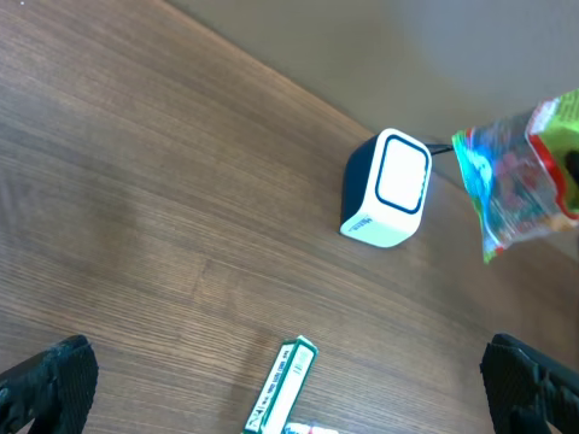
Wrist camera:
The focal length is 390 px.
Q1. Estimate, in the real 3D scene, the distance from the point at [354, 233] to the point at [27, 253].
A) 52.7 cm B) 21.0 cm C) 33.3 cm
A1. C

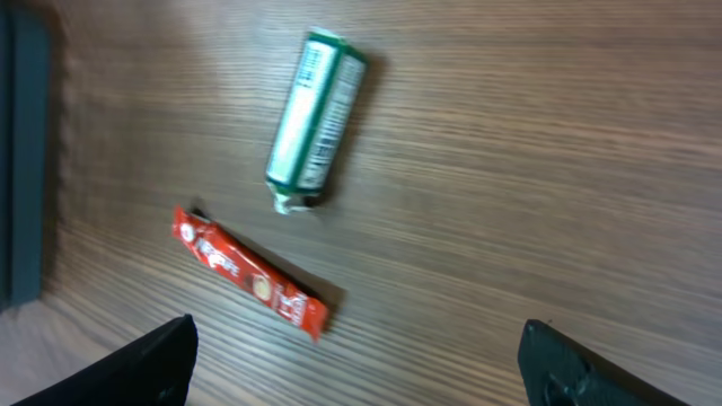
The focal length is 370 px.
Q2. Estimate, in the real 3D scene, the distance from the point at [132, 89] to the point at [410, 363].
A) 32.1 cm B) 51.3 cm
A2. A

